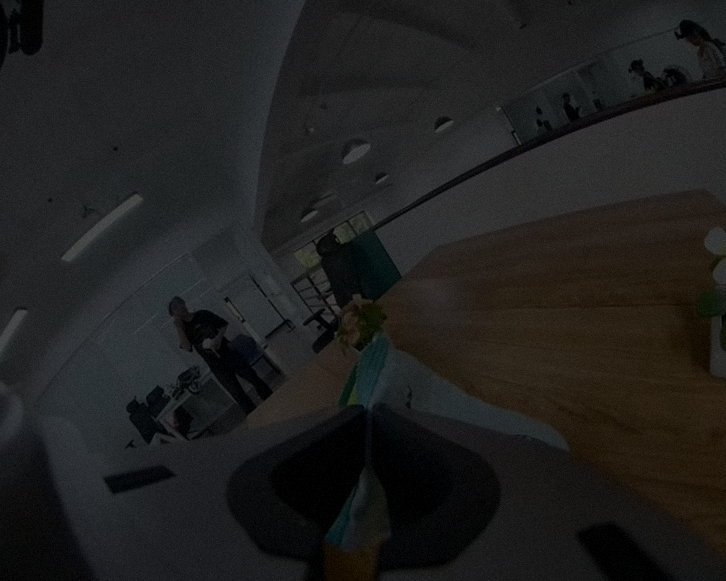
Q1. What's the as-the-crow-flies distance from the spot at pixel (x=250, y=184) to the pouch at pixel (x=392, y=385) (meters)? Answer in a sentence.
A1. In the real scene, the spot at pixel (x=250, y=184) and the pouch at pixel (x=392, y=385) are separated by 2.98 m, point to point.

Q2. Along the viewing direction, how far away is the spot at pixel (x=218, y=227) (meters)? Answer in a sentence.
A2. From where the picture was taken, the spot at pixel (x=218, y=227) is about 3.04 m away.

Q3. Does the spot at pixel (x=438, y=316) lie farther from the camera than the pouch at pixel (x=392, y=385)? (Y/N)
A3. Y

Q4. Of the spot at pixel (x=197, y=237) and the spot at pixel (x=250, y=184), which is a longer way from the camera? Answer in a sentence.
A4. Looking at the spot at pixel (x=197, y=237) and the spot at pixel (x=250, y=184), the one further back is the spot at pixel (x=197, y=237).

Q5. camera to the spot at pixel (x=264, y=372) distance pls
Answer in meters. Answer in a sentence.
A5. The camera depth at the spot at pixel (x=264, y=372) is 3.33 m.

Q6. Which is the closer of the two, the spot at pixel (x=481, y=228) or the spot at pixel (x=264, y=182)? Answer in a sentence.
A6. Looking at the spot at pixel (x=481, y=228) and the spot at pixel (x=264, y=182), the camera sits closer to the spot at pixel (x=481, y=228).

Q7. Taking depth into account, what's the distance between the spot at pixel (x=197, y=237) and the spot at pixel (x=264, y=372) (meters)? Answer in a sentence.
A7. In the real scene, the spot at pixel (x=197, y=237) and the spot at pixel (x=264, y=372) are separated by 2.42 m, point to point.

